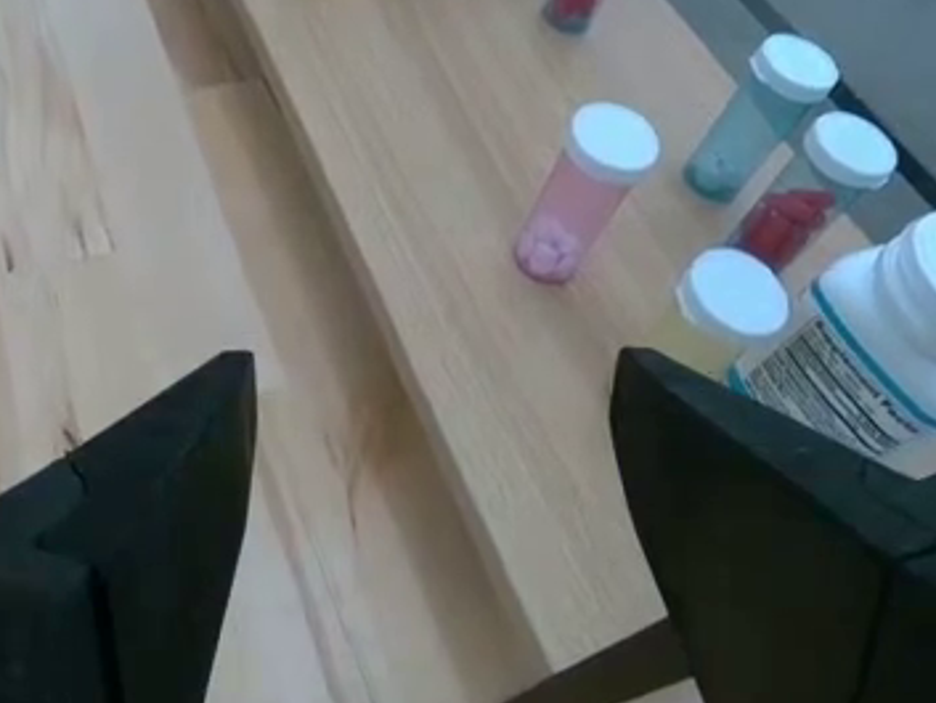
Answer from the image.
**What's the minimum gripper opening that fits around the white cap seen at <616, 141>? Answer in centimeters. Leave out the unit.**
2.6

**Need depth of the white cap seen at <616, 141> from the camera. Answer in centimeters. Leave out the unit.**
24.6

